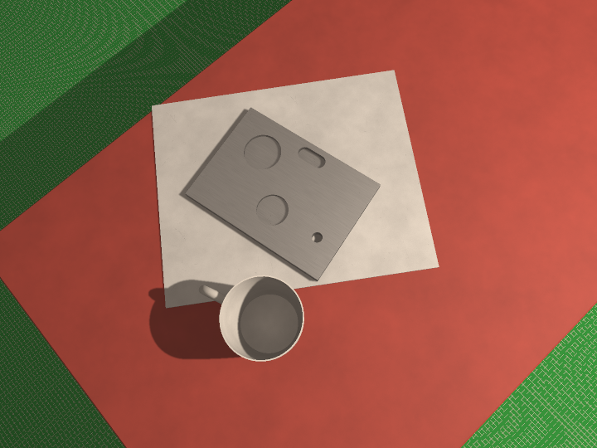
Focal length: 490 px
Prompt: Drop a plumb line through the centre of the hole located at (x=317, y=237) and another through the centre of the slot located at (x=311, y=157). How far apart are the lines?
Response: 11cm

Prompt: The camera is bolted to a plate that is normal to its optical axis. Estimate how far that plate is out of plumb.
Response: 74°

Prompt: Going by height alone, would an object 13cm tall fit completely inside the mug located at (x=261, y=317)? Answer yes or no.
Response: no

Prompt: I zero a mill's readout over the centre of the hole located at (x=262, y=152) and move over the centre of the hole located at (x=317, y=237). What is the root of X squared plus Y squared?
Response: 14cm

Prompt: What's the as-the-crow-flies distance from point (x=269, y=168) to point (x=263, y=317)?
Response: 20cm

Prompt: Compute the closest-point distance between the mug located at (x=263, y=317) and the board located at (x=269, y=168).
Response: 4cm

